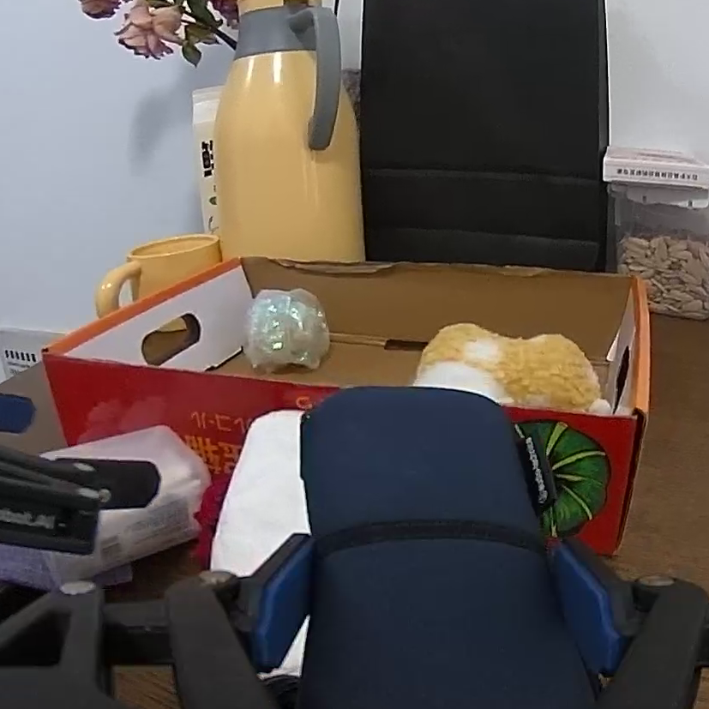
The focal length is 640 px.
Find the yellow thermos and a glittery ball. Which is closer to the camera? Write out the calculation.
Yellow thermos: at (291, 141), depth ~ 51.1 cm
Glittery ball: at (288, 329), depth ~ 44.1 cm
Compare the depths: 44.1 < 51.1
Closer to the camera: glittery ball
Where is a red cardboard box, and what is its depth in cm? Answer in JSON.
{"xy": [625, 466], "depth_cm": 24.8}
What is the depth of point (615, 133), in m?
0.650
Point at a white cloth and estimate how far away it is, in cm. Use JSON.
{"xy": [265, 501], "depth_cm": 24.3}
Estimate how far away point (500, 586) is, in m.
0.121
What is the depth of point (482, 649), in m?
0.109
